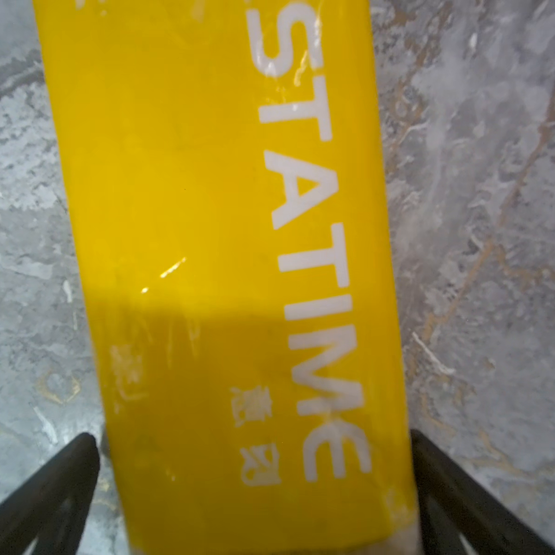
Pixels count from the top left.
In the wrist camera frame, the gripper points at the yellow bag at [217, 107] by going up.
